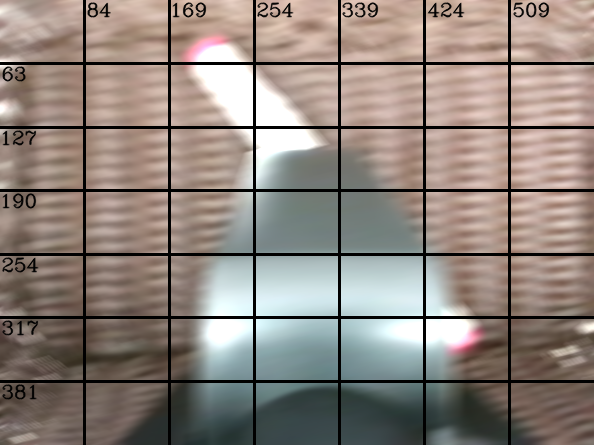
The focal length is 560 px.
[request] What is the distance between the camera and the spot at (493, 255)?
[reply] 235 millimetres
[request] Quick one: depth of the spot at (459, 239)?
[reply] 232 millimetres
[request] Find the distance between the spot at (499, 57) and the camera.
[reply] 230 millimetres
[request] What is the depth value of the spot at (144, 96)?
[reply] 217 millimetres
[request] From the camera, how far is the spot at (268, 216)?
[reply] 97 millimetres
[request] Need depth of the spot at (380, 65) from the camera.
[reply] 226 millimetres
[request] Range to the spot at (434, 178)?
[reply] 229 millimetres
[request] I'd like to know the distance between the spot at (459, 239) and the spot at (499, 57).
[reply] 76 millimetres
